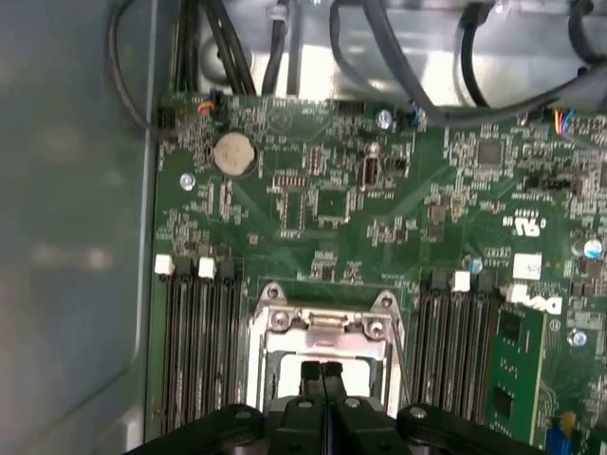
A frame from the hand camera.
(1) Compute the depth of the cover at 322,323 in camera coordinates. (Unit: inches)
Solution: I'd estimate 7.1 inches.
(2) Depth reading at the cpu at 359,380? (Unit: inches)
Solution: 7.0 inches.
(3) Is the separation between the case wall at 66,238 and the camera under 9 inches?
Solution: yes
